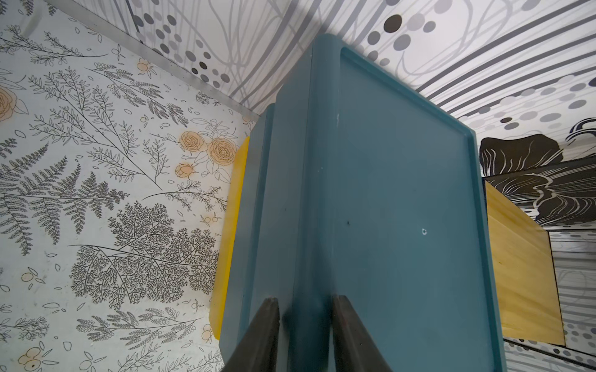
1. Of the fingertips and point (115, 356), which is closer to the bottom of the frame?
Point (115, 356) is nearer the bottom of the frame than the fingertips.
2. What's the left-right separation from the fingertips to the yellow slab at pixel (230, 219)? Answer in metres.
It comes to 0.087 m to the left.
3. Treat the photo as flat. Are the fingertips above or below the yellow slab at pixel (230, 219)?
In the photo, the fingertips are below the yellow slab at pixel (230, 219).
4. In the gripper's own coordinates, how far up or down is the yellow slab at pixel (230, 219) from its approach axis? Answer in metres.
Move 0.061 m down.
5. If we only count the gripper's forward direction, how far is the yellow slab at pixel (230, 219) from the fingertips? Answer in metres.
0.150 m forward.
